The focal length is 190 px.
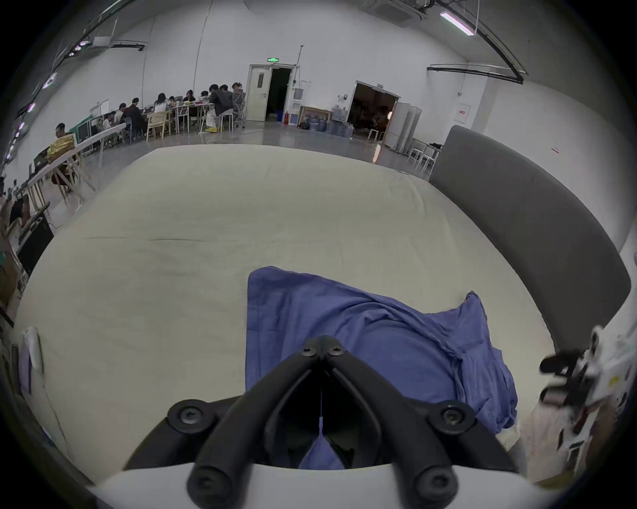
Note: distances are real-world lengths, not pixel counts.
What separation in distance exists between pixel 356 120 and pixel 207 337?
7.741 meters

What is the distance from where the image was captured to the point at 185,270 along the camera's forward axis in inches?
11.69

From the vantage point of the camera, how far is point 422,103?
4.815 metres

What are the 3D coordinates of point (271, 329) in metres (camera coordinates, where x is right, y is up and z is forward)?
(-0.069, -0.110, 0.258)

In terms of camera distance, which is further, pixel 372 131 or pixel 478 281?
pixel 372 131

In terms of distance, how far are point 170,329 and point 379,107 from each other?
7935 millimetres

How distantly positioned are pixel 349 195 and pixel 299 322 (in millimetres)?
510

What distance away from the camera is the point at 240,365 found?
21.4 cm

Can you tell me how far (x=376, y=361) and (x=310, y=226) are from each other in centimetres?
33.4

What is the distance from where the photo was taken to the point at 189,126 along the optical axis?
11.571 ft

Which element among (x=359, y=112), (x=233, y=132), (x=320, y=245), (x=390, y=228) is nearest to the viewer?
(x=320, y=245)

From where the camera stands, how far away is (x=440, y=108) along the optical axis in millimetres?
4837

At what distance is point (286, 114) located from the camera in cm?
504.9

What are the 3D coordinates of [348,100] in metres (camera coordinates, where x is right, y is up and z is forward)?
(0.985, 5.195, 4.920)

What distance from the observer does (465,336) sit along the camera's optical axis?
0.953 feet

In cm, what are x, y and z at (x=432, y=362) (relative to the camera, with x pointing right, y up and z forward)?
(19.4, -18.5, 25.2)

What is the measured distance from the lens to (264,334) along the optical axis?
0.823 feet

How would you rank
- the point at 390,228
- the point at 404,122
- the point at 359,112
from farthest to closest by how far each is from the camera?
1. the point at 359,112
2. the point at 404,122
3. the point at 390,228

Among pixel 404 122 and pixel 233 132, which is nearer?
pixel 233 132

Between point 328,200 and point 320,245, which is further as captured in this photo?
point 328,200

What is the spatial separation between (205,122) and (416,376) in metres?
5.150

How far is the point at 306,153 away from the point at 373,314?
96.1cm

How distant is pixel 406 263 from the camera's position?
1.436ft
